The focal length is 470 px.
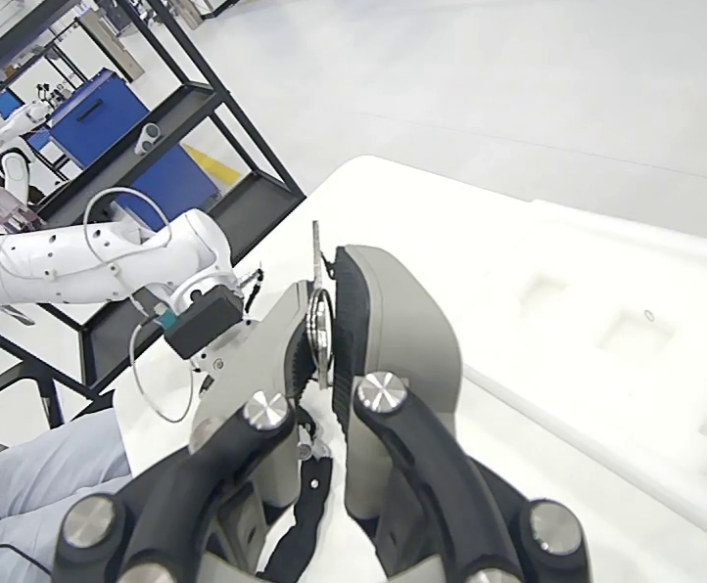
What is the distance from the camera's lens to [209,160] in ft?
9.13

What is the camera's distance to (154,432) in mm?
645

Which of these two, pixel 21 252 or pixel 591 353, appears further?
pixel 21 252

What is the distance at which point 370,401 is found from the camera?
0.09 m

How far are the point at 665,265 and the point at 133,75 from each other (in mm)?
4831

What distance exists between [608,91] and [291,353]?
5.658 ft

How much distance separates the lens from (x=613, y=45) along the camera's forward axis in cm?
159.6

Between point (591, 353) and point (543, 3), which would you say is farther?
point (543, 3)

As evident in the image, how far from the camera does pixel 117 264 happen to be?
0.49 m

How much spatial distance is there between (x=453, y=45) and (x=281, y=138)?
970mm

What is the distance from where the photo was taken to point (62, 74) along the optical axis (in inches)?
134.89

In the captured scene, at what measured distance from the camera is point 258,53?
372.6 centimetres

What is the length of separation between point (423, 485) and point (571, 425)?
33.6cm

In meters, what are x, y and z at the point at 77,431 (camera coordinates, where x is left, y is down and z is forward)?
(0.501, 0.254, 0.822)

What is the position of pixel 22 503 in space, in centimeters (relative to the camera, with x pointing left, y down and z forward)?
(56.7, 36.3, 76.2)

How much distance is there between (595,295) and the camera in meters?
0.43

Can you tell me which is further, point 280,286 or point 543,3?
point 543,3
